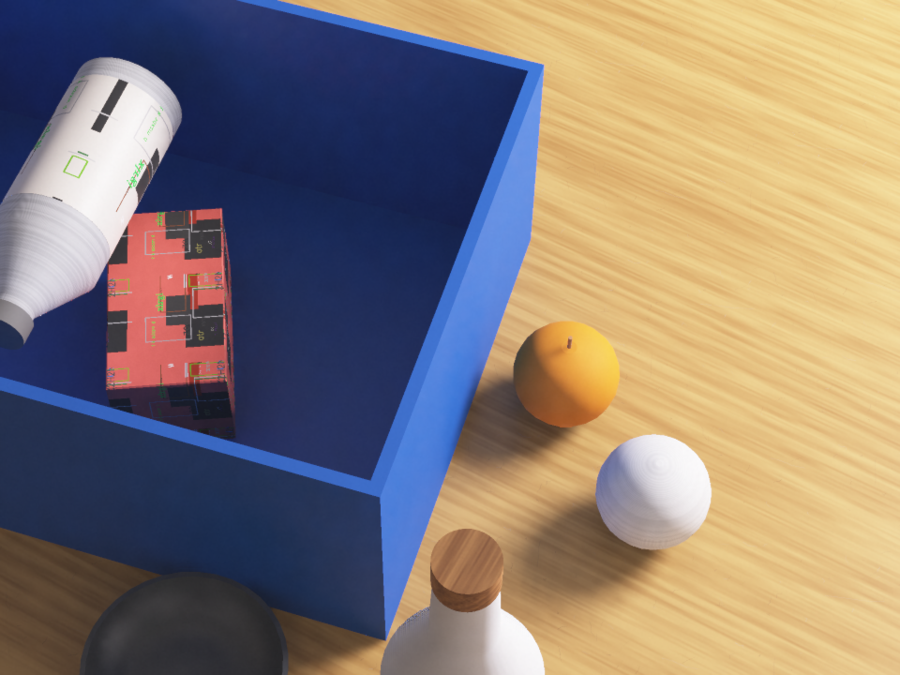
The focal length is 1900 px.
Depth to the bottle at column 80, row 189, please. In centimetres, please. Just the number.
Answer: 109.2
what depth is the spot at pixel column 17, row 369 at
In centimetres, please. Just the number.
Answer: 117.9
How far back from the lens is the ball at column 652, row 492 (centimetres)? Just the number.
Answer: 106.8
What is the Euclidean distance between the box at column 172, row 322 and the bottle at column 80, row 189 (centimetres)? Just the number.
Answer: 9.5
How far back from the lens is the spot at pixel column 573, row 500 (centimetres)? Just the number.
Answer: 113.6
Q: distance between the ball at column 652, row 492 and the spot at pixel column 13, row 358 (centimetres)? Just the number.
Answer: 41.0
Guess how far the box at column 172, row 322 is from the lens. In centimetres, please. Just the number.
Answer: 112.0
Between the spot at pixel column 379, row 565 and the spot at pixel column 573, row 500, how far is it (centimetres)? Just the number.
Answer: 17.3
